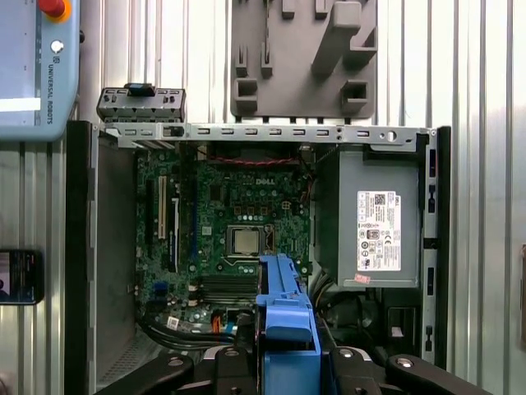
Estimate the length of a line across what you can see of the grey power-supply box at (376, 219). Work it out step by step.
Real size ≈ 13.1 cm
Endpoints: (376, 151), (376, 286)
Size in pixels = 286 - 151 = 135 px
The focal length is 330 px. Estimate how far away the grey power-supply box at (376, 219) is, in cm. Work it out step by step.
Distance from the camera = focal length · real size / size in pixels = 330 · 13.1 / 135 = 32.0 cm
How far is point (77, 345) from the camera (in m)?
0.299
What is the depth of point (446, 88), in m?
0.475
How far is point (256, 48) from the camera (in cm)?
46.1
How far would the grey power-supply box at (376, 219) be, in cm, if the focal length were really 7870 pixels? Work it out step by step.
Distance from the camera = focal length · real size / size in pixels = 7870 · 13.1 / 135 = 763.7 cm
